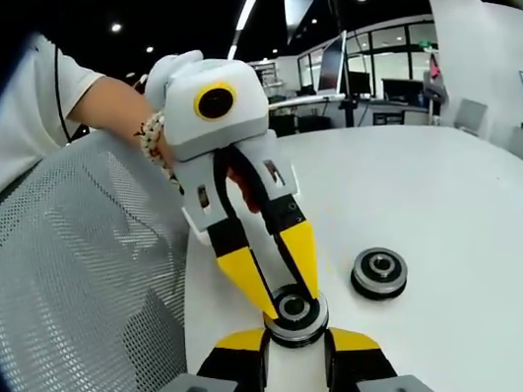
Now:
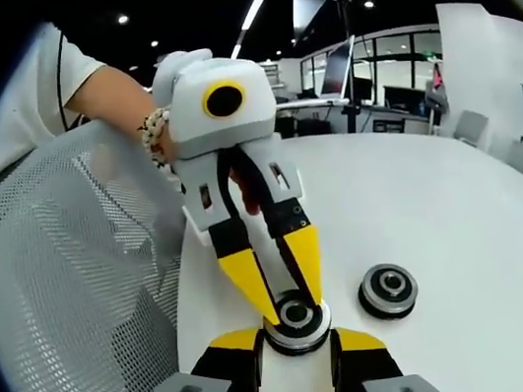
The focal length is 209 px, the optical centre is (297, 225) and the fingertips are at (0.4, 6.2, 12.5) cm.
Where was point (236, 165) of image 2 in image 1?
[234, 165]
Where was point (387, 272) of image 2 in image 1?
[377, 255]
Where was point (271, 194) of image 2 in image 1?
[267, 192]
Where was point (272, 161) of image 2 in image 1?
[266, 158]
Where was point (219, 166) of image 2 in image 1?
[215, 167]
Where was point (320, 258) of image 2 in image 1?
[316, 253]
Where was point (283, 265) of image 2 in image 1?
[281, 261]
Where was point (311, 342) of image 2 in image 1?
[308, 334]
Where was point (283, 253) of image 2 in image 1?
[280, 249]
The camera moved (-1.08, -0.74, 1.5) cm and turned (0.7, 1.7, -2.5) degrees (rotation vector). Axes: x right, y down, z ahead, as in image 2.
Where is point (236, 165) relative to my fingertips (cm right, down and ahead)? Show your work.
Match in image 1: (234, 165)
Lens distortion: small
Without the rotation = (234, 165) rotated by (-0.7, -1.7, 2.5) degrees = (230, 164)
Disparity in x = 230 − 236 = -6 px, too small to triangulate
Estimated depth ≈ 14.9 cm
Right of the camera ≈ -4.6 cm
Down from the camera ≈ -4.5 cm
Offset = (right, down, depth) − fingertips = (-4.6, -4.5, 14.9) − (0.4, 6.2, 12.5) = (-5.0, -10.7, 2.4) cm
Between the fingers? no
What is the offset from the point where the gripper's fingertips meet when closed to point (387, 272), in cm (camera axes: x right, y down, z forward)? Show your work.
Match in image 1: (377, 255)
Lens distortion: too large to triangulate
Estimated depth ≈ 13.8 cm
Right of the camera ≈ 6.5 cm
Down from the camera ≈ 3.4 cm
Offset = (right, down, depth) − fingertips = (6.5, 3.4, 13.8) − (0.4, 6.2, 12.5) = (6.1, -2.8, 1.3) cm
Between the fingers? no
